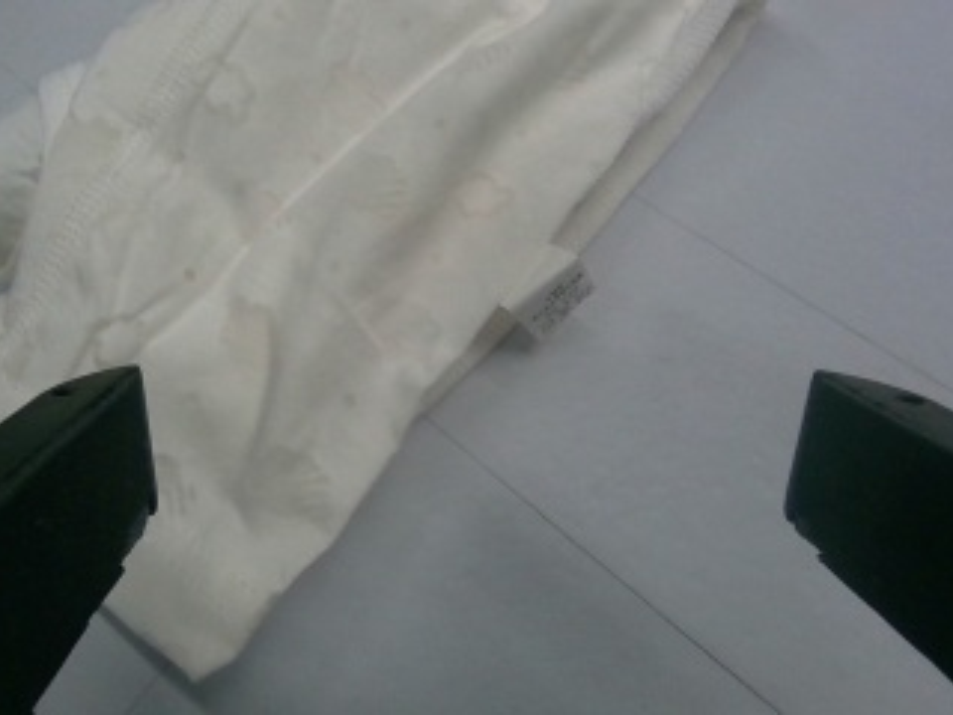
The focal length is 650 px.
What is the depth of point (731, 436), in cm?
16.0
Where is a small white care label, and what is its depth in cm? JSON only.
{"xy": [558, 287], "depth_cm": 15.6}
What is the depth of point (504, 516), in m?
0.155
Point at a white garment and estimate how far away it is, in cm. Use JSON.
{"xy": [269, 201], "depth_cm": 15.7}
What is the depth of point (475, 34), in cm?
16.9
